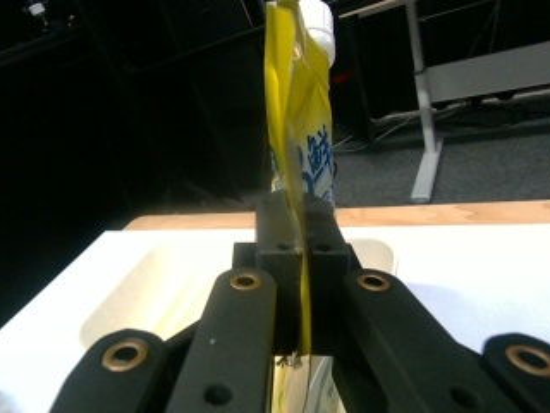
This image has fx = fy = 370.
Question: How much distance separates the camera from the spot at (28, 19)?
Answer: 117.4 cm

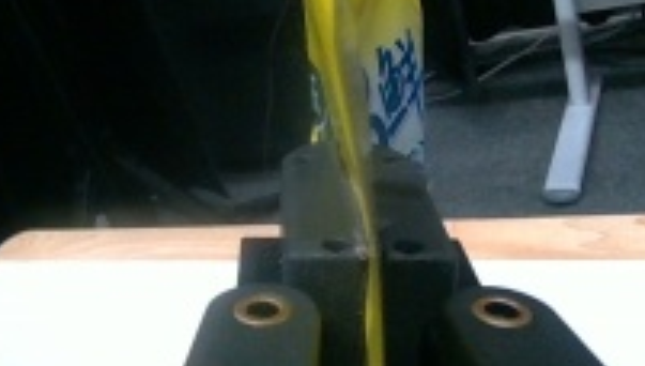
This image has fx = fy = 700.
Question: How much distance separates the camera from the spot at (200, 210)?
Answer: 170.2 cm

